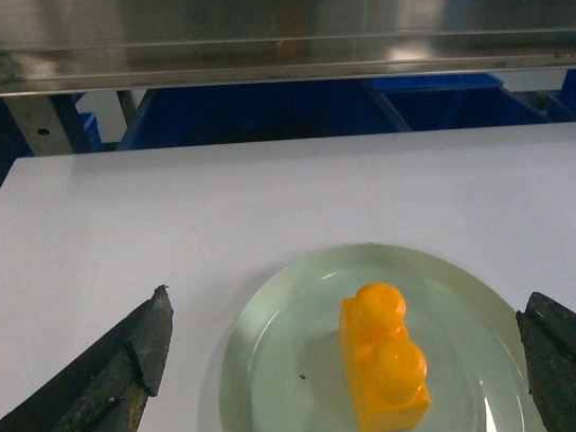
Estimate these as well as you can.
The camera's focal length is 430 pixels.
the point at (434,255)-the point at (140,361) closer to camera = point at (140,361)
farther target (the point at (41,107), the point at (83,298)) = point at (41,107)
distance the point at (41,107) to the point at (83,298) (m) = 0.280
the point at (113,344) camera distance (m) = 0.080
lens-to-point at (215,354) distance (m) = 0.253
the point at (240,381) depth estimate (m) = 0.233
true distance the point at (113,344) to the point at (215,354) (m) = 0.182
